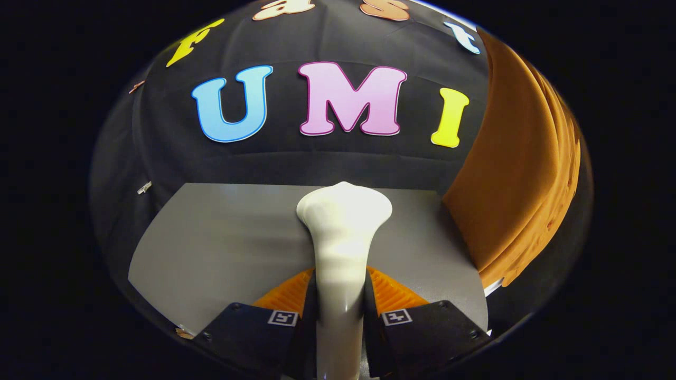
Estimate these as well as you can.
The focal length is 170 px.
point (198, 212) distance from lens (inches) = 8
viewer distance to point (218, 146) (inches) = 20
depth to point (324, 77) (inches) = 17
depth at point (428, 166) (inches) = 28
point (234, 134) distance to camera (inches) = 20
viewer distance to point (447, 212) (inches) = 9
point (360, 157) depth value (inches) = 25
